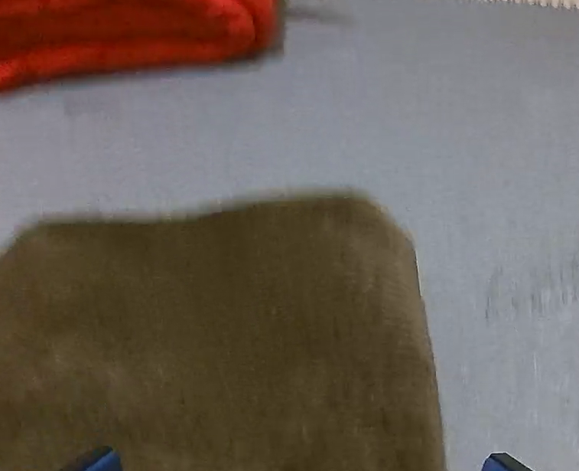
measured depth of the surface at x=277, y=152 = 621 mm
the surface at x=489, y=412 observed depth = 320 mm
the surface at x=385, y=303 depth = 320 mm
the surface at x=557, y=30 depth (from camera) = 1042 mm
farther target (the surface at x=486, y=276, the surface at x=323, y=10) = the surface at x=323, y=10
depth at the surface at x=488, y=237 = 471 mm
